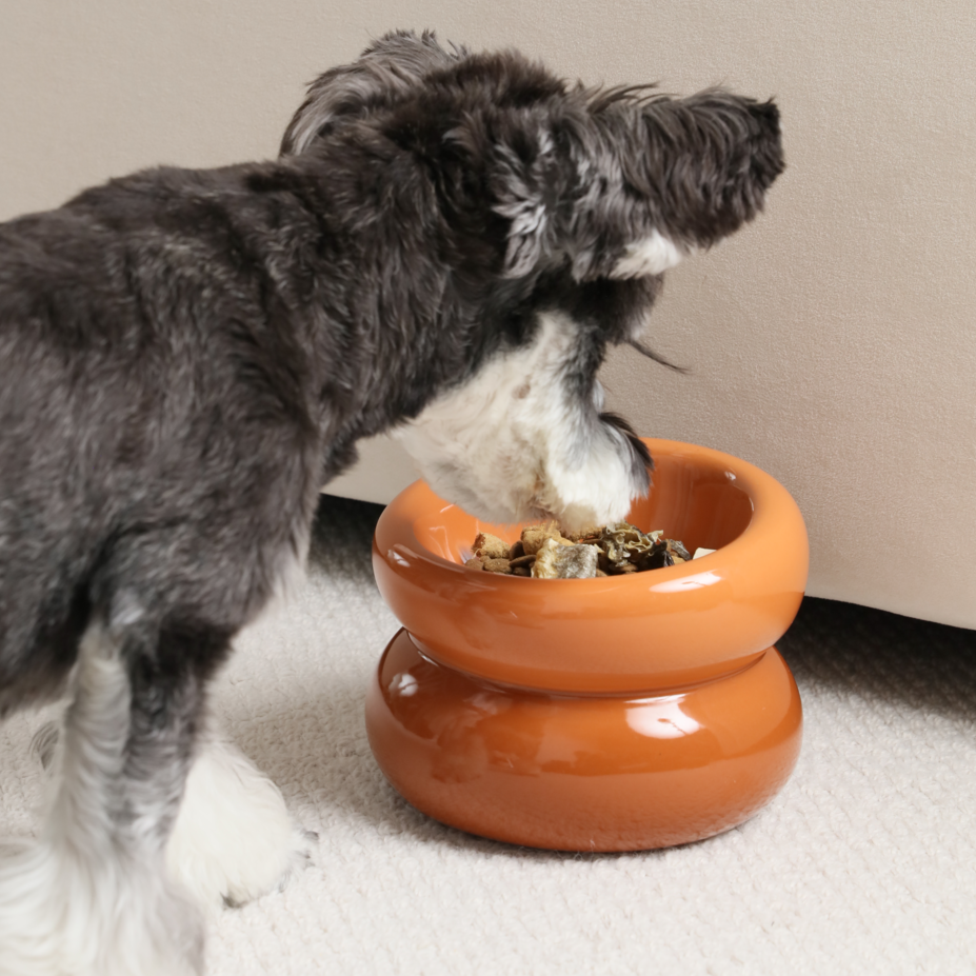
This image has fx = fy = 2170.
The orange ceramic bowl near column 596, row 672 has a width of 16.5 cm.
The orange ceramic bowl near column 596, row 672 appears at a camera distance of 80.1 cm.
